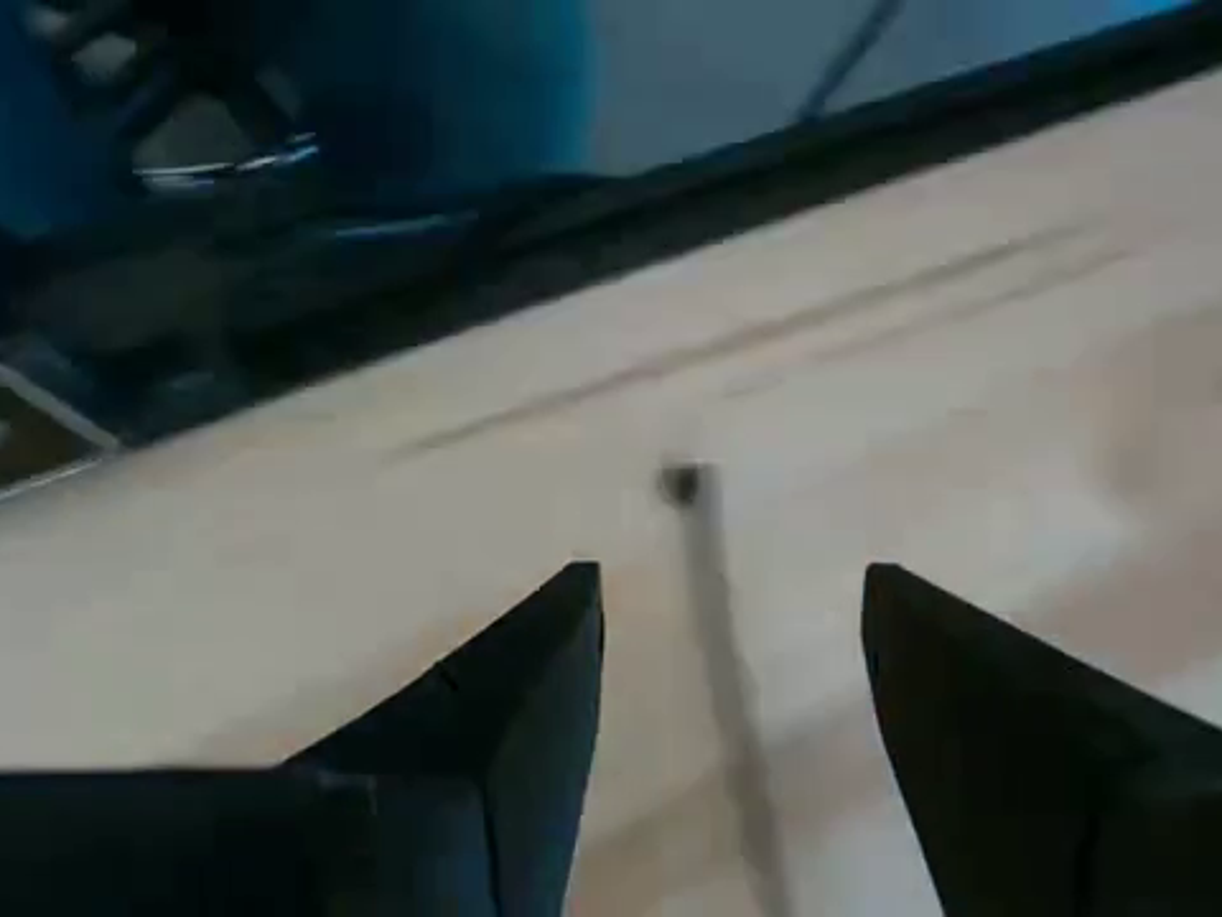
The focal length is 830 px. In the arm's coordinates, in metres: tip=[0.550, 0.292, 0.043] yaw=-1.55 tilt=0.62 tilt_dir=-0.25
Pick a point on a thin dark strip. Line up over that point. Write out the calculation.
Thin dark strip: at (716, 648)
Going straight down, the gripper lands at: (677, 618)
Error right in the picture ≈ 0.007 m
Error up in the picture ≈ -0.005 m
Picture right, in the arm's axes = (cos(yaw), sin(yaw)) = (cos(-1.55), sin(-1.55)) = (0.021, -1.000)
Picture up, in the arm's axes = (-sin(yaw), cos(yaw)) = (1.000, 0.021)
Move = error right × picture right + error up × picture up = 0.007 × (0.021, -1.000) + (-0.005) × (1.000, 0.021) = (-0.005, -0.007) m
Target = tip + move = (0.550, 0.292) + (-0.005, -0.007) = (0.545, 0.285) m
Length of the move = √((-0.005)² + (-0.007)²) = 0.009 m
Lined up to begin with (within 0.02 m)? 0.009 < 0.02, so yes
